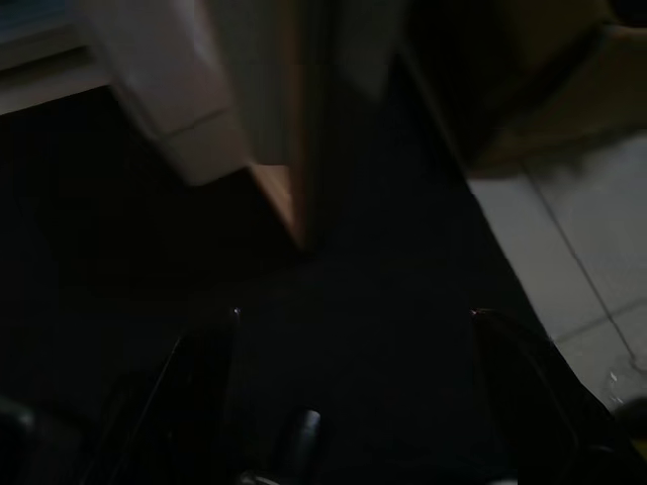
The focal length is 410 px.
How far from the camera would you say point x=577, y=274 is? 0.711 meters
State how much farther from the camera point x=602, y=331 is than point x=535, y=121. 0.091 meters
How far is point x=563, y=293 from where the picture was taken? 0.698 meters
